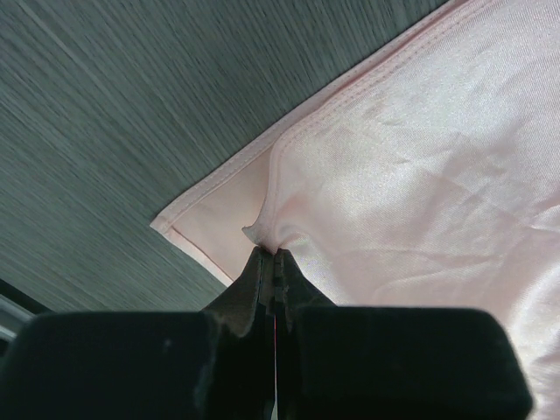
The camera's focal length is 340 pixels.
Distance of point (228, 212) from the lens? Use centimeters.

18.9 cm.

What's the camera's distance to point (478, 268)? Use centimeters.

Depth: 23.3 cm.

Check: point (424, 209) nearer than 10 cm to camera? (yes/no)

no

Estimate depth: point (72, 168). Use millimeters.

168 mm from the camera.

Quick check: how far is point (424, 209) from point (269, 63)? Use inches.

Looks like 4.8 in.

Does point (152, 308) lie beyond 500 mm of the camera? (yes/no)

no

